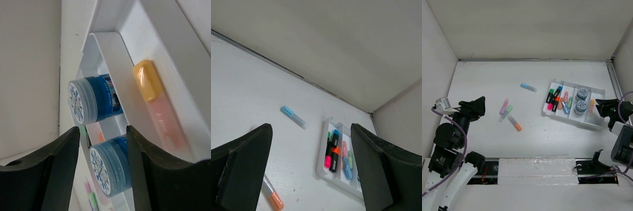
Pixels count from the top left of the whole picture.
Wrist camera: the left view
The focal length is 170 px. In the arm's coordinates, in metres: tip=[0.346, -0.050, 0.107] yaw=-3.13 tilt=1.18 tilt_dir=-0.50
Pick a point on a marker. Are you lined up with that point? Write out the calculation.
Marker: at (158, 103)
Spot straight below the gripper: (171, 111)
Error right in the image: about -0.018 m
Error up in the image: about 0.004 m
Image right, in the arm's axes = (cos(yaw), sin(yaw)) = (cos(-3.13), sin(-3.13)) = (-1.000, -0.012)
Image up, in the arm's axes = (-sin(yaw), cos(yaw)) = (0.012, -1.000)
Move = error right * image right + error up * image up = -0.018 * (-1.000, -0.012) + 0.004 * (0.012, -1.000) = (0.018, -0.004) m
Goal = tip + move = (0.346, -0.050) + (0.018, -0.004) = (0.364, -0.054) m
Length of the move = sqrt(0.018^2 + (-0.004)^2) = 0.018 m
Lined up (within 0.02 m)? 0.018 < 0.02, so yes
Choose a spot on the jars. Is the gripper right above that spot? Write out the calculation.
Jars: at (92, 103)
Spot straight below the gripper: (171, 111)
Error right in the image: about -0.068 m
Error up in the image: about -0.003 m
Image right, in the arm's axes = (cos(yaw), sin(yaw)) = (cos(-3.13), sin(-3.13)) = (-1.000, -0.012)
Image up, in the arm's axes = (-sin(yaw), cos(yaw)) = (0.012, -1.000)
Move = error right * image right + error up * image up = -0.068 * (-1.000, -0.012) + (-0.003) * (0.012, -1.000) = (0.068, 0.004) m
Goal = tip + move = (0.346, -0.050) + (0.068, 0.004) = (0.414, -0.046) m
Length of the move = sqrt(0.068^2 + 0.004^2) = 0.068 m
Lined up (within 0.02 m)? 0.068 >= 0.02, so no
